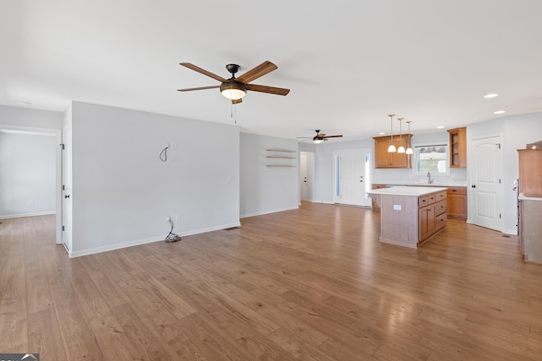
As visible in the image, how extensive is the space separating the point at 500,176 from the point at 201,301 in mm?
6145

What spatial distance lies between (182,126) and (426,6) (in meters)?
4.41

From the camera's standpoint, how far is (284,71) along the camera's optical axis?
2647mm

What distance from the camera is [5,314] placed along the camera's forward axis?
2.31 metres

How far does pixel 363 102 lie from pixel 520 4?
7.56 ft

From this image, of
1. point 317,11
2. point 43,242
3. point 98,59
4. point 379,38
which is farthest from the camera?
point 43,242

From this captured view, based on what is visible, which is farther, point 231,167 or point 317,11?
point 231,167

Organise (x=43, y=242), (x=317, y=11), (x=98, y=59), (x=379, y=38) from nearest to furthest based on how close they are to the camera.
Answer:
(x=317, y=11) → (x=379, y=38) → (x=98, y=59) → (x=43, y=242)

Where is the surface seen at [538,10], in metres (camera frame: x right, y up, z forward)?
(1.85, 1.18, 1.62)

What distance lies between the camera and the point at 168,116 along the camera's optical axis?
4.78 m

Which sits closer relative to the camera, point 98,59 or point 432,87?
point 98,59

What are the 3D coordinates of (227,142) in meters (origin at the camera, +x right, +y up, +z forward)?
(-1.01, 0.89, 5.72)

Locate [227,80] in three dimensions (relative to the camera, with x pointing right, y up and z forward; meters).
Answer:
(-0.42, 0.99, 2.38)

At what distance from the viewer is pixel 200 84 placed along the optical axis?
3.04 metres

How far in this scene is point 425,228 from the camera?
171 inches

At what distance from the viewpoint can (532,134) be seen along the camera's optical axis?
14.9 ft

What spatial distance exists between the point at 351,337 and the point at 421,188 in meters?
4.29

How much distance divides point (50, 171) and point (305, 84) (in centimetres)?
839

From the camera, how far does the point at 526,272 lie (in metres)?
3.05

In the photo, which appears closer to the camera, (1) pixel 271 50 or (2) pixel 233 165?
(1) pixel 271 50

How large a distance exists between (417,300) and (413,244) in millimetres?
1907

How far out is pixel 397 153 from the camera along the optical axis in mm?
7461

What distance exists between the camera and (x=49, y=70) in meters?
2.66
